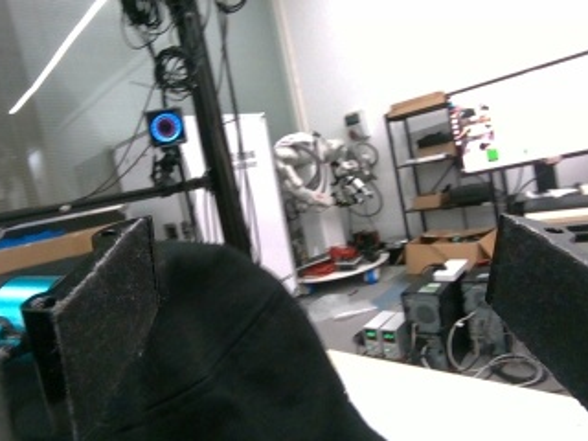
> Which one is deeper in the image, point 414,256 or point 370,21? Use a full sentence.
Of point 370,21 and point 414,256, the camera is farther from point 370,21.
> Could you figure out which of point 462,61 and point 462,339 is farther away? Use a full sentence.
Depth comparison of point 462,61 and point 462,339: the farther is point 462,61.
> Could you work out the distance between point 359,320 and point 164,76? Use a full sentence.
The distance separating point 359,320 and point 164,76 is roughly 1.61 m.
> What margin of depth does point 359,320 have over point 164,76? Use a full sentence.
With point 164,76 set to zero depth, point 359,320 sits at 0.85 m.
> Depth estimate for point 440,113, please. Use a full sentence.
In camera coordinates, point 440,113 has a depth of 3.17 m.
